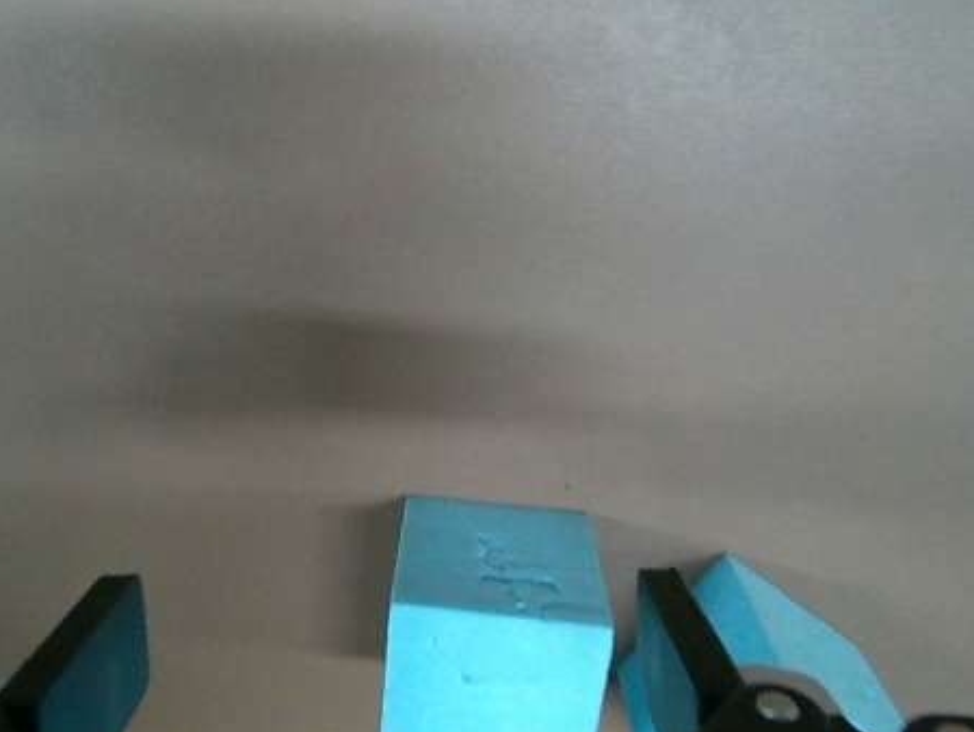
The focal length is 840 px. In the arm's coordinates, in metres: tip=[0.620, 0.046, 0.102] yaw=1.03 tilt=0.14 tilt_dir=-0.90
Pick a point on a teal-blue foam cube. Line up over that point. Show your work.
Teal-blue foam cube: at (498, 635)
Going straight down, the gripper lands at: (427, 381)
Gap right in the image ≈ 0.022 m
Gap up in the image ≈ -0.054 m
Image right, in the arm's axes = (cos(yaw), sin(yaw)) = (cos(1.03), sin(1.03)) = (0.515, 0.857)
Image up, in the arm's axes = (-sin(yaw), cos(yaw)) = (-0.857, 0.515)
Move = gap right × image right + gap up × image up = 0.022 × (0.515, 0.857) + (-0.054) × (-0.857, 0.515) = (0.058, -0.009) m
Goal = tip + move = (0.620, 0.046) + (0.058, -0.009) = (0.678, 0.037) m
Length of the move = √(0.058² + (-0.009)²) = 0.059 m
Lined up before moving (within 0.02 m)? 0.059 ≥ 0.02, so no
